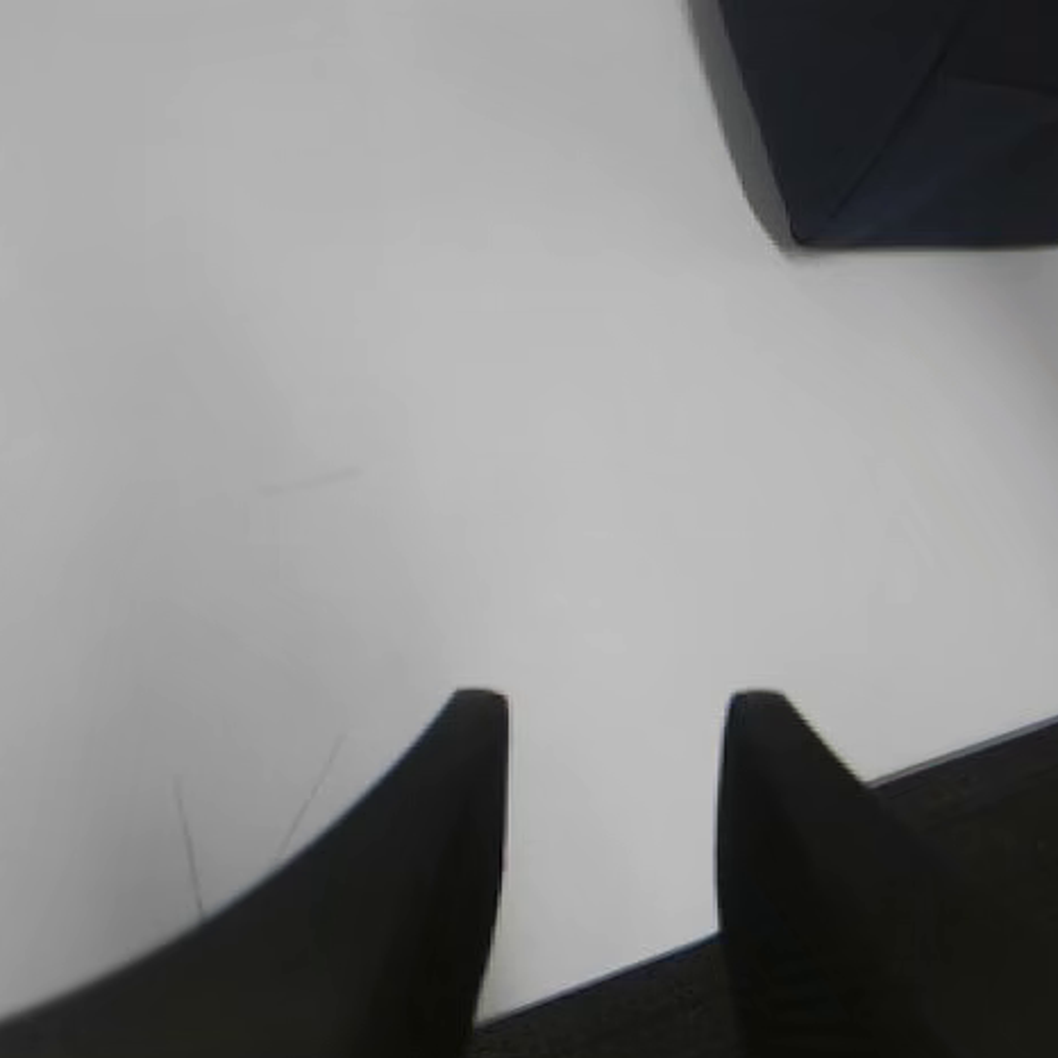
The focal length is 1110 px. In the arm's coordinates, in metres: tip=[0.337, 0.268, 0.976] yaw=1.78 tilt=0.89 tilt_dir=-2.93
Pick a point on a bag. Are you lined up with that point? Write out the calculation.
Bag: at (927, 123)
Spot straight below the gripper: (612, 1020)
Error right in the picture ≈ 0.112 m
Error up in the picture ≈ 0.292 m
Picture right, in the arm's axes = (cos(yaw), sin(yaw)) = (cos(1.78), sin(1.78)) = (-0.208, 0.978)
Picture up, in the arm's axes = (-sin(yaw), cos(yaw)) = (-0.978, -0.208)
Move = error right × picture right + error up × picture up = 0.112 × (-0.208, 0.978) + 0.292 × (-0.978, -0.208) = (-0.309, 0.049) m
Goal = tip + move = (0.337, 0.268) + (-0.309, 0.049) = (0.028, 0.317) m
Length of the move = √((-0.309)² + 0.049²) = 0.313 m
Lined up (within 0.02 m)? 0.313 ≥ 0.02, so no
